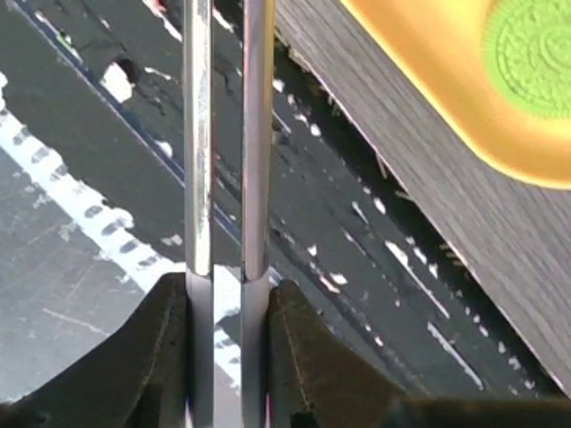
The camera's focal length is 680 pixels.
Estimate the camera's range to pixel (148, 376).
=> About 88 millimeters from the camera.
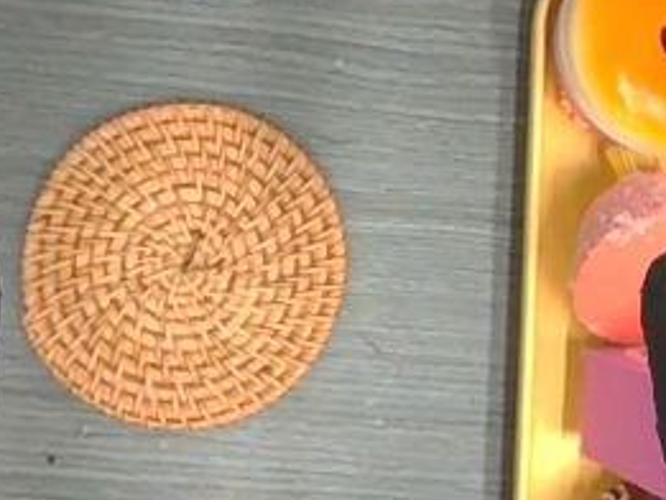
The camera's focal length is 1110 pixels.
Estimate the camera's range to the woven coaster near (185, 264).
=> About 333 millimeters from the camera.
